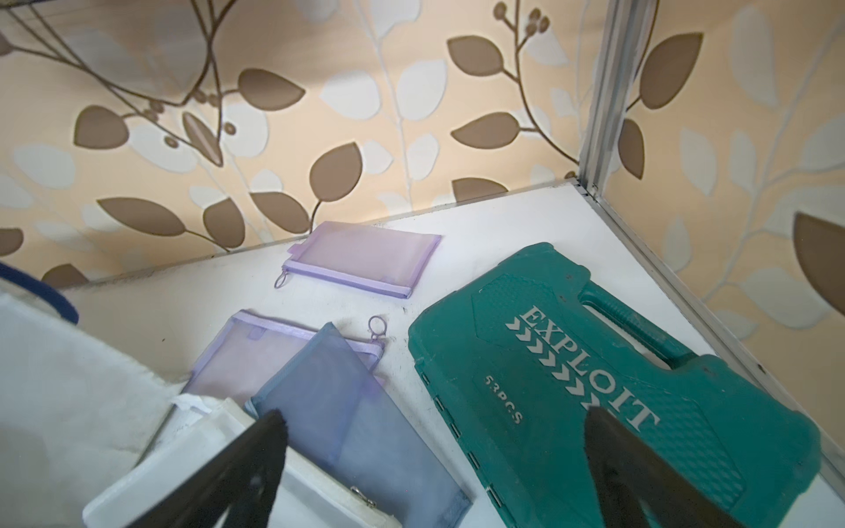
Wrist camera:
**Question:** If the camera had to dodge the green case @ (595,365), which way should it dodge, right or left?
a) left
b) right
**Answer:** a)

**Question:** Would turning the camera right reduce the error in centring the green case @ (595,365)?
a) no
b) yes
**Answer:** b)

